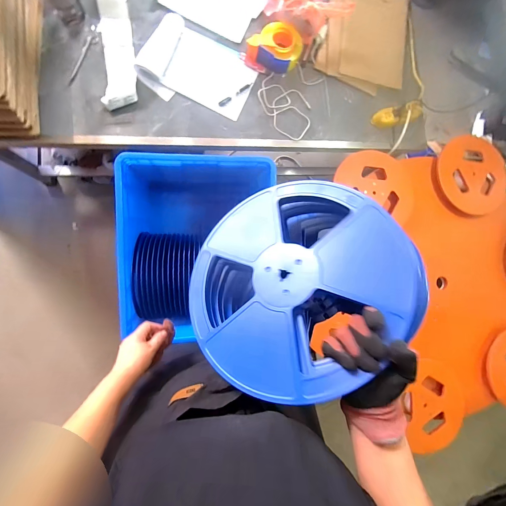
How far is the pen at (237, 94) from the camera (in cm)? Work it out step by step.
Opposite edges: (219, 106), (251, 83)
Physical span parallel to the image plane: about 13.1 cm
Span in pixels = sqrt((251 - 219)^2 + (106 - 83)^2) = 39 px
Focal length: about 260 px
Depth = focal length * physical span / span in pixels = 260 * 13.1 / 39 = 87.3 cm
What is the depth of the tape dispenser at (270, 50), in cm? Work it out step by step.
Opposite edges: (245, 47), (303, 47)
Physical span parallel to the image plane: about 19.0 cm
Span in pixels = 303 - 245 = 58 px
Depth = focal length * physical span / span in pixels = 260 * 19.0 / 58 = 85.2 cm
